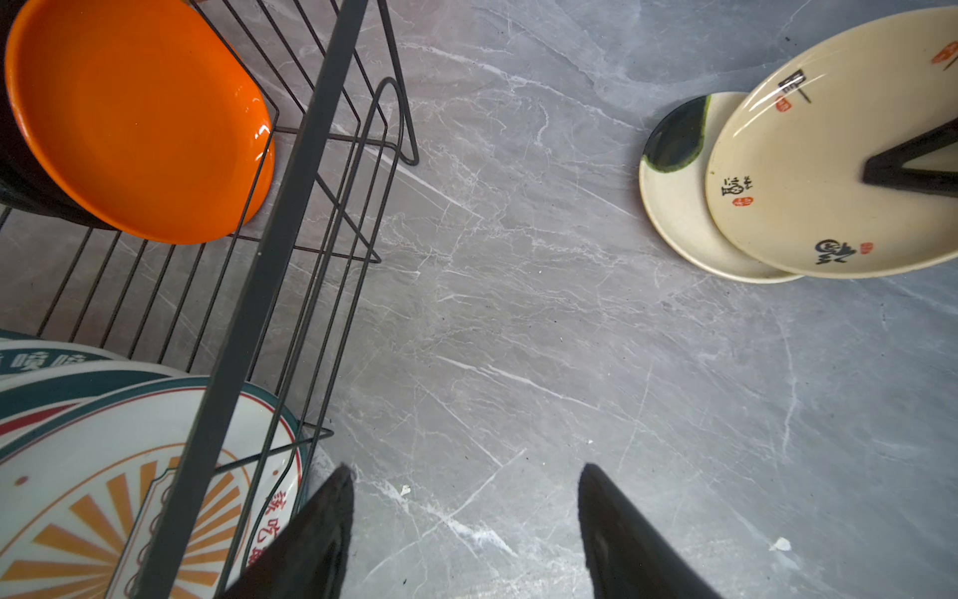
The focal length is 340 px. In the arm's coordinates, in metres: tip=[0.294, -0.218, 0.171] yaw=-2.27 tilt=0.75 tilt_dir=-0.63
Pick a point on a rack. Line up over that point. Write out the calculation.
Rack: at (115, 300)
Going straight down, the gripper lands at: (478, 433)
Offset right in the image ≈ -0.323 m
Offset up in the image ≈ 0.106 m
Image right, in the arm's axes = (cos(yaw), sin(yaw)) = (cos(-2.27), sin(-2.27)) = (-0.644, -0.765)
Image up, in the arm's axes = (-sin(yaw), cos(yaw)) = (0.765, -0.644)
Move = offset right * image right + offset up * image up = -0.323 * (-0.644, -0.765) + 0.106 * (0.765, -0.644) = (0.289, 0.179) m
Goal = tip + move = (0.294, -0.218) + (0.289, 0.179) = (0.583, -0.039) m
Distance to move = sqrt(0.289^2 + 0.179^2) = 0.340 m
Lined up already (within 0.02 m)? 0.340 >= 0.02, so no
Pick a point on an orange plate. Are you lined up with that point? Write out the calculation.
Orange plate: at (141, 113)
Going straight down, the gripper lands at: (478, 433)
Offset right in the image ≈ -0.215 m
Offset up in the image ≈ 0.193 m
Image right, in the arm's axes = (cos(yaw), sin(yaw)) = (cos(-2.27), sin(-2.27)) = (-0.644, -0.765)
Image up, in the arm's axes = (-sin(yaw), cos(yaw)) = (0.765, -0.644)
Move = offset right * image right + offset up * image up = -0.215 * (-0.644, -0.765) + 0.193 * (0.765, -0.644) = (0.286, 0.040) m
Goal = tip + move = (0.294, -0.218) + (0.286, 0.040) = (0.580, -0.178) m
Distance to move = sqrt(0.286^2 + 0.040^2) = 0.289 m
Lined up (within 0.02 m)? 0.289 >= 0.02, so no
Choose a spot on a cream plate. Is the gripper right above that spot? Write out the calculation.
Cream plate: at (863, 92)
Going straight down, the gripper lands at: (478, 433)
Offset right in the image ≈ 0.266 m
Offset up in the image ≈ 0.206 m
Image right, in the arm's axes = (cos(yaw), sin(yaw)) = (cos(-2.27), sin(-2.27)) = (-0.644, -0.765)
Image up, in the arm's axes = (-sin(yaw), cos(yaw)) = (0.765, -0.644)
Move = offset right * image right + offset up * image up = 0.266 * (-0.644, -0.765) + 0.206 * (0.765, -0.644) = (-0.014, -0.336) m
Goal = tip + move = (0.294, -0.218) + (-0.014, -0.336) = (0.280, -0.554) m
Distance to move = sqrt((-0.014)^2 + (-0.336)^2) = 0.336 m
Lined up (within 0.02 m)? 0.336 >= 0.02, so no
